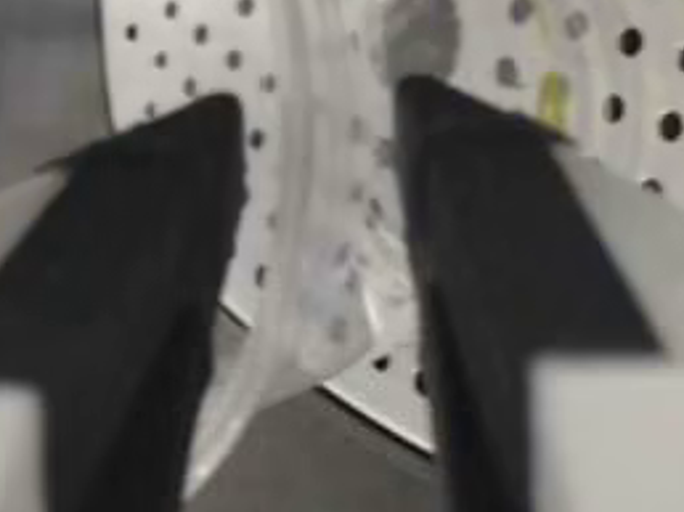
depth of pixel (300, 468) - 12.2 inches
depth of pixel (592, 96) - 8.6 inches
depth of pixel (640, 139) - 8.4 inches
